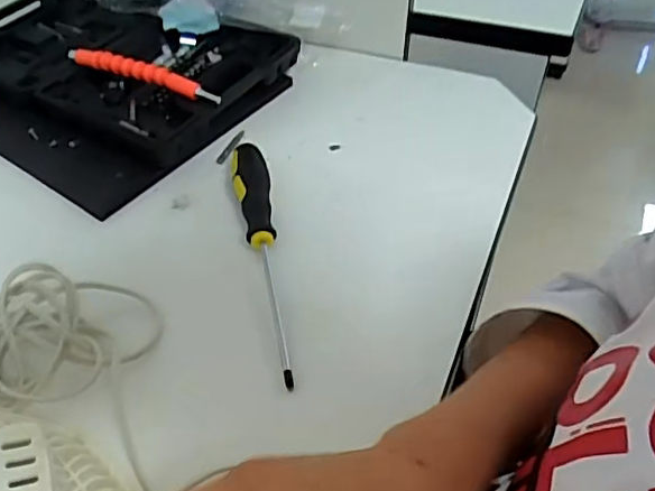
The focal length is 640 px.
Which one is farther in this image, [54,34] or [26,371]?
[54,34]

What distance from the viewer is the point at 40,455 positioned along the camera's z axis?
0.251 meters

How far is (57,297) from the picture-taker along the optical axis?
406 millimetres

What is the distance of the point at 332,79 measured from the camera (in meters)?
0.662

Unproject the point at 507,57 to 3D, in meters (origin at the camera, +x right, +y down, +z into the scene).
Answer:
(0.188, -0.200, 0.705)

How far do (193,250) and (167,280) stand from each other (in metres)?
0.034

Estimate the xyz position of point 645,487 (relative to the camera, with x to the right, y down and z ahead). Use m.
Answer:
(0.099, 0.076, 0.210)

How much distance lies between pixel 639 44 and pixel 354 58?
6.287 ft

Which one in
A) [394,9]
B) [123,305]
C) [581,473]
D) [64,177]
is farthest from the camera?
[394,9]

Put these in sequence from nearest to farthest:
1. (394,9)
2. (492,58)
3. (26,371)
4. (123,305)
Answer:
(26,371) < (123,305) < (394,9) < (492,58)

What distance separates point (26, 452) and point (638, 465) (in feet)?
0.746

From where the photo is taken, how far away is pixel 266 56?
630mm

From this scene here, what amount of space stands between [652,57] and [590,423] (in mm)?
2392

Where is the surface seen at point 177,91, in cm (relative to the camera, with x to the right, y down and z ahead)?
(-13.5, -13.7, 56.0)

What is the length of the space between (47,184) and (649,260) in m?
0.453

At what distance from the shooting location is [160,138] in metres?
0.533

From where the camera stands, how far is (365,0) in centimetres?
63.4

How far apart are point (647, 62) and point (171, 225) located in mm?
2284

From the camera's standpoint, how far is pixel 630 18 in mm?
2162

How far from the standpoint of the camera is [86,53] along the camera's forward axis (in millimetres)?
584

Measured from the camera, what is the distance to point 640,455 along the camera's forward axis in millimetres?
217

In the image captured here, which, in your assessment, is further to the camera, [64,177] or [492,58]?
[492,58]

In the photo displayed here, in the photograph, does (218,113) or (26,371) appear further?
(218,113)
